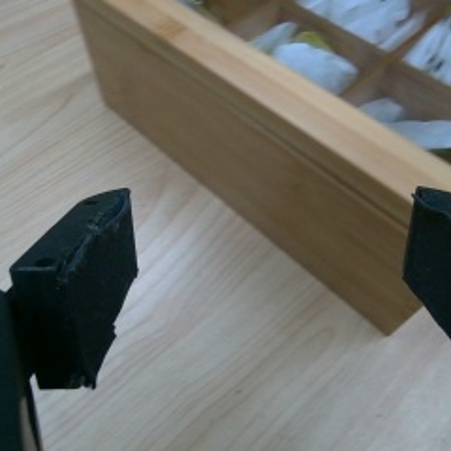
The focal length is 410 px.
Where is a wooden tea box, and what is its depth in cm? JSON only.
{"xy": [314, 171], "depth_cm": 15.7}
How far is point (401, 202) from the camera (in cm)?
13.6
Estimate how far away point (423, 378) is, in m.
0.185
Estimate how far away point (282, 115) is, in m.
0.153
